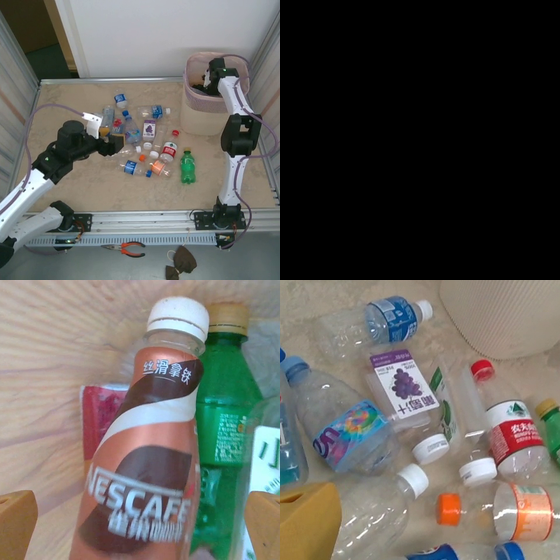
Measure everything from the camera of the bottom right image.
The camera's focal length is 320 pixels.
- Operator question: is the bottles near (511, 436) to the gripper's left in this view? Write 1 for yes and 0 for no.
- 0
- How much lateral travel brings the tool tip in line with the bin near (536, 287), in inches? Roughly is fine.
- 3 inches right.
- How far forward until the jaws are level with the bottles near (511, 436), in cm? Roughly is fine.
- Approx. 23 centimeters.
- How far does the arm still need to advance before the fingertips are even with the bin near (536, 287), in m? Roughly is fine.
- Approx. 0.34 meters.
